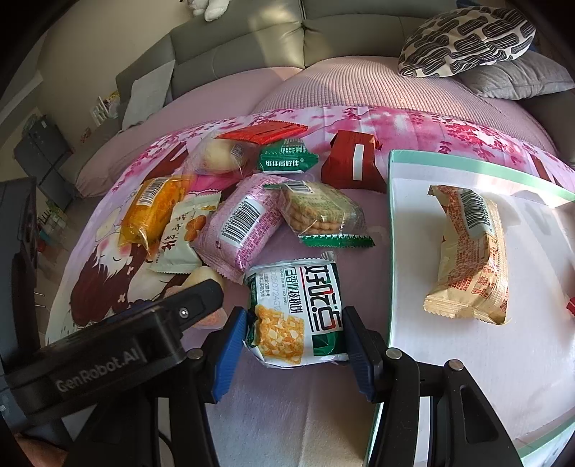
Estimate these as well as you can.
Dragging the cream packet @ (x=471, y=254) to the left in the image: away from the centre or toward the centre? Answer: toward the centre
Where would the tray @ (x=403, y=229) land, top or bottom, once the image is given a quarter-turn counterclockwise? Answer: top
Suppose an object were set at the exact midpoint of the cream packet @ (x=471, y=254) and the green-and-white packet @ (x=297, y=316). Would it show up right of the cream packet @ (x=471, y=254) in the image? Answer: no
